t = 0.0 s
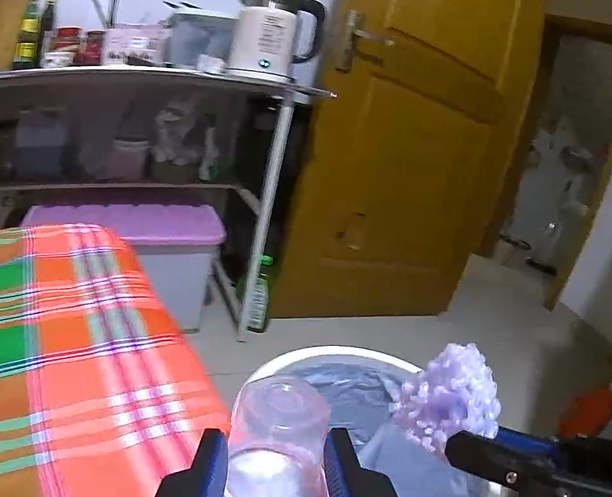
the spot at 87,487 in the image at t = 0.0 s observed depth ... 0.15 metres.
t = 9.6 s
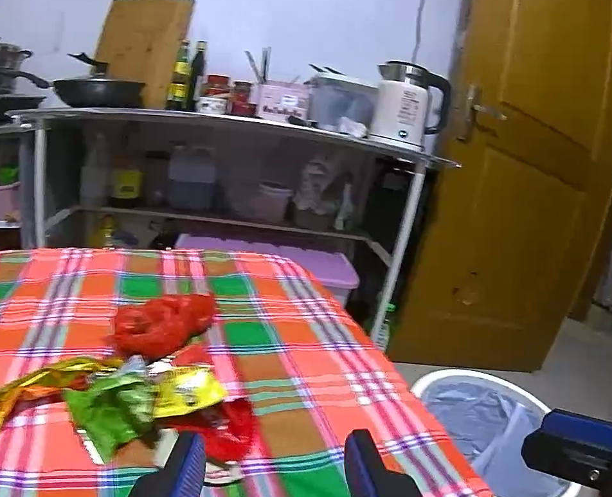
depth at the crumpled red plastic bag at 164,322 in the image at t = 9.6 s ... 0.31 metres.
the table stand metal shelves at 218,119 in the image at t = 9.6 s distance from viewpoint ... 0.89 metres.
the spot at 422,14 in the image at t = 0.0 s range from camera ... 1.00 metres.
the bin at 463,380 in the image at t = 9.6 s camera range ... 0.49 metres.
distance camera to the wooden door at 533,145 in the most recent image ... 1.16 metres.
